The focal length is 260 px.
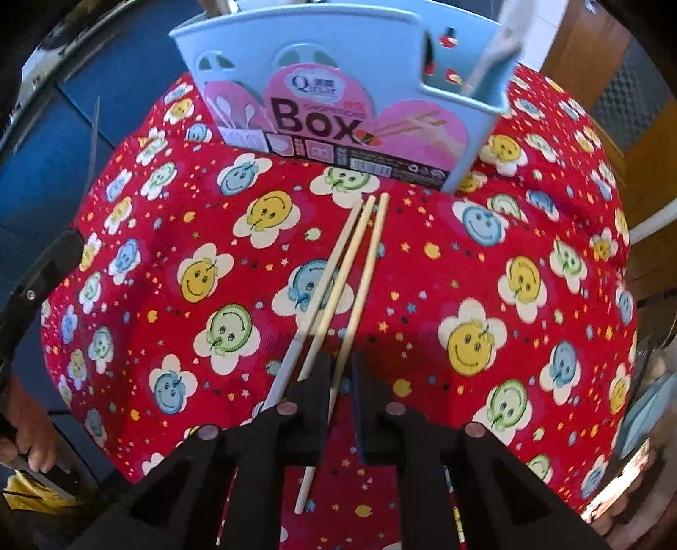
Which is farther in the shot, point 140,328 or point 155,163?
point 155,163

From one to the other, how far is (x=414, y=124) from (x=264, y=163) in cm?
10.4

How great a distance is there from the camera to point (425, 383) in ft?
0.393

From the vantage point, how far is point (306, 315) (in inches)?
5.10

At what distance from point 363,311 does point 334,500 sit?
0.349 ft

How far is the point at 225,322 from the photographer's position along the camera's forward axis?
0.443ft

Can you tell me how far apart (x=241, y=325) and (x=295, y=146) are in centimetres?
11.8

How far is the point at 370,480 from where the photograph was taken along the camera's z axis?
109 millimetres

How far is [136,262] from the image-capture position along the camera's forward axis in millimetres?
152

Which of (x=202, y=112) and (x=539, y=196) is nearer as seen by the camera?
(x=539, y=196)

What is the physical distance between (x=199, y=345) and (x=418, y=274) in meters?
0.129

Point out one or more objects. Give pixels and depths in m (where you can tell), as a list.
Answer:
- box [330,64]
- cloth [487,262]: 0.131 m

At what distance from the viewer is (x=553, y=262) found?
12.6cm

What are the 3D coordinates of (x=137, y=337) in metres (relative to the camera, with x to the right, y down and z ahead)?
(-0.140, 0.030, 0.138)

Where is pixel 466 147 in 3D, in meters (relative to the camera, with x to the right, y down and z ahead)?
(0.068, -0.078, 0.109)

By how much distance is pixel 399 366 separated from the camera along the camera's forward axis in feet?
0.404

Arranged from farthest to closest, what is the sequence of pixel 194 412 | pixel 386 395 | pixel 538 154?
pixel 538 154, pixel 194 412, pixel 386 395

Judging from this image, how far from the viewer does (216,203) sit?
15.5 cm
